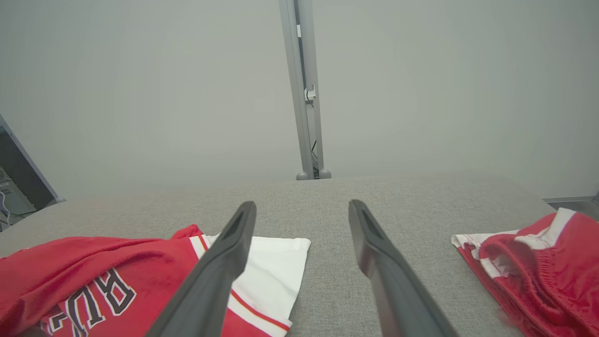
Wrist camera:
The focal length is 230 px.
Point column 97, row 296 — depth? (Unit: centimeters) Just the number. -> 20.2
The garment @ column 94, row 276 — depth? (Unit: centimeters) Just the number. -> 20.8
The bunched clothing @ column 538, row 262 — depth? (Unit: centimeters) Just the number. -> 19.2
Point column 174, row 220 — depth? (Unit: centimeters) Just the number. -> 38.2
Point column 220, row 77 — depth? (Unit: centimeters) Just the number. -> 64.6
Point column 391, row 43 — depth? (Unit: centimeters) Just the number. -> 58.0
